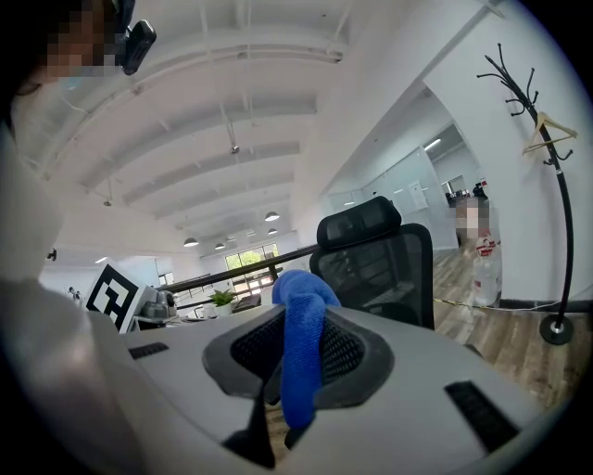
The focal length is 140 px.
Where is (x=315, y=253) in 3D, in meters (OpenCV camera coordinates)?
(0.072, 0.088, 0.677)

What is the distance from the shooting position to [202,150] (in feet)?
8.331

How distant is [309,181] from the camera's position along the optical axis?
3795mm

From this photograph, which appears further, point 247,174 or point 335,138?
point 247,174

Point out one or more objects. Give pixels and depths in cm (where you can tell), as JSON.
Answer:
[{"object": "chair", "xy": [375, 260], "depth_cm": 53.1}, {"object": "cloth", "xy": [302, 348], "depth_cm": 7.8}, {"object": "coat stand", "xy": [563, 200]}]

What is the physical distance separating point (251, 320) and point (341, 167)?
2.662m

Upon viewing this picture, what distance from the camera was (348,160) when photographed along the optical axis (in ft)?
6.837

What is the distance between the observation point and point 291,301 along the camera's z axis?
8.8 centimetres

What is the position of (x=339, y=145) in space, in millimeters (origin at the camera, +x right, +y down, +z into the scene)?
(656, -1536, 2097)

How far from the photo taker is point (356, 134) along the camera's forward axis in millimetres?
1669

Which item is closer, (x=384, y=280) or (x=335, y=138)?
(x=384, y=280)

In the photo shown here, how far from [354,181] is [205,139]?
432.5 centimetres

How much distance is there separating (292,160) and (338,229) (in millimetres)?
4192

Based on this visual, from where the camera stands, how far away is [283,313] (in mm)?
88

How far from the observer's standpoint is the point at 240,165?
3439 millimetres

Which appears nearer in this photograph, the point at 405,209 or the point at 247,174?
the point at 405,209

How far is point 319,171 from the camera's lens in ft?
10.151

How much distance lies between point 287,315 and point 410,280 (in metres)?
0.569
